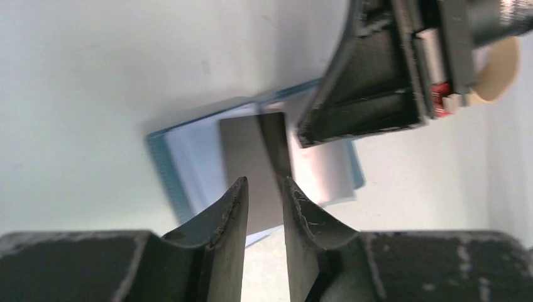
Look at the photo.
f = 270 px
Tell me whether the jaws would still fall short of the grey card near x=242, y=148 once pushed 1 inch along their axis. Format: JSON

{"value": true}

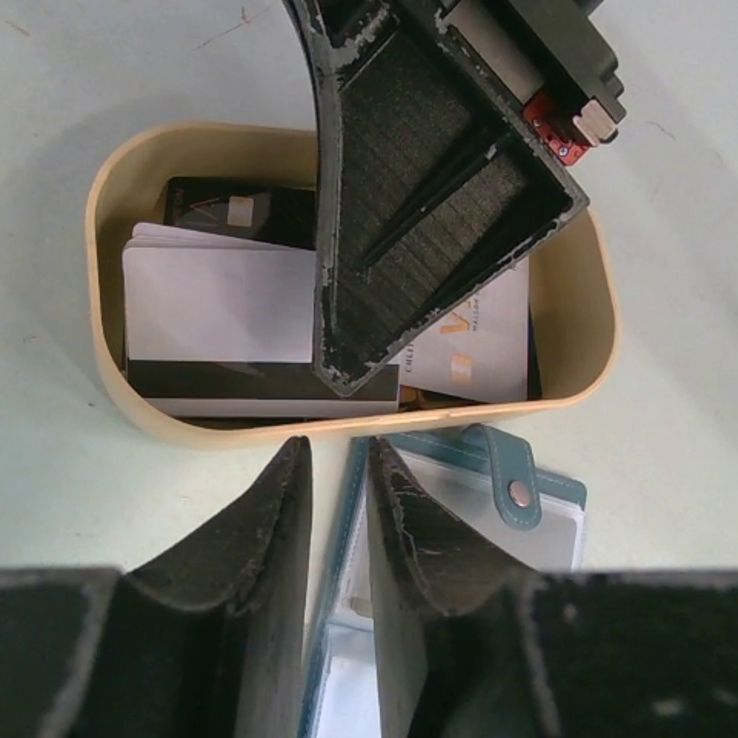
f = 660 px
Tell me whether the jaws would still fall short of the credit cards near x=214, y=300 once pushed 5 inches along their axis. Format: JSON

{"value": false}

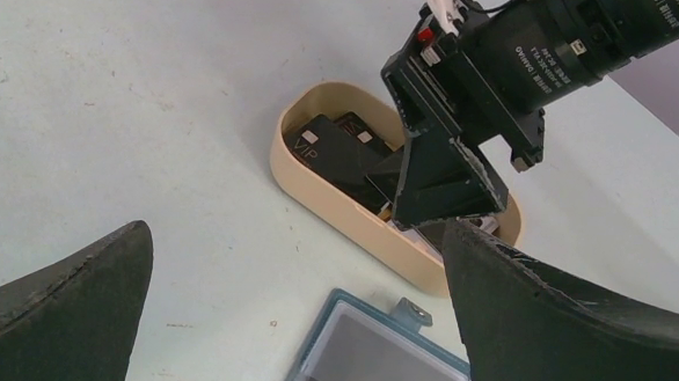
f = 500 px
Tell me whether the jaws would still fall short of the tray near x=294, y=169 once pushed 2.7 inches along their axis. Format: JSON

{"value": true}

